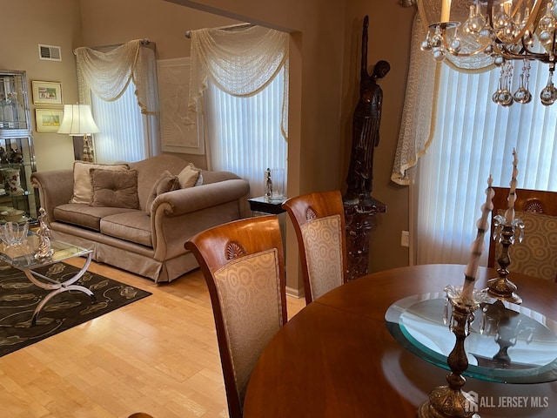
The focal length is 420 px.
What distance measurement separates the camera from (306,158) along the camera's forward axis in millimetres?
3143

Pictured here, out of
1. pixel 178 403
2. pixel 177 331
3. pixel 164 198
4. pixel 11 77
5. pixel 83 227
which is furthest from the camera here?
pixel 11 77

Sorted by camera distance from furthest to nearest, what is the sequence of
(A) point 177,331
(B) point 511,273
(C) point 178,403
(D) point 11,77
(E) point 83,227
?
(D) point 11,77
(E) point 83,227
(A) point 177,331
(C) point 178,403
(B) point 511,273

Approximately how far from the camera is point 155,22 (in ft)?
14.8

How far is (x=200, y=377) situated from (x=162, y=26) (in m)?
3.66

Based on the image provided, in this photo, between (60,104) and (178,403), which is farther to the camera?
(60,104)

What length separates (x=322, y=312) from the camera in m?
1.36

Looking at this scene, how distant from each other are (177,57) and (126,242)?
79.2 inches

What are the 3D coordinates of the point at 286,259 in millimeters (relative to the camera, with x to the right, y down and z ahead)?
(67, 410, 3359)

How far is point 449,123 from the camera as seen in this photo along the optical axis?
2.87 metres

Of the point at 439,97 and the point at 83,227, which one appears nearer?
the point at 439,97

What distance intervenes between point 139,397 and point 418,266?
5.04 feet

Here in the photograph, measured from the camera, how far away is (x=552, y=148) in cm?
253

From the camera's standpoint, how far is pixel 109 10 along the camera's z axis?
16.5 feet

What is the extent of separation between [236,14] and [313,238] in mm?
1423

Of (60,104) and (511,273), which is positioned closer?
(511,273)

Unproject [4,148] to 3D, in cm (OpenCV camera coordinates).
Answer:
(-331, -73, 505)

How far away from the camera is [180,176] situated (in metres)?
3.96

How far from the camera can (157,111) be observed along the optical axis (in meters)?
4.67

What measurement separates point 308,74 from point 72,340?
2413mm

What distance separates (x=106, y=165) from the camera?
456 cm

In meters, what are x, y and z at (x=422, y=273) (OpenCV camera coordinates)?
(0.60, 0.27, 1.73)

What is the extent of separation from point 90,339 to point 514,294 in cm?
245
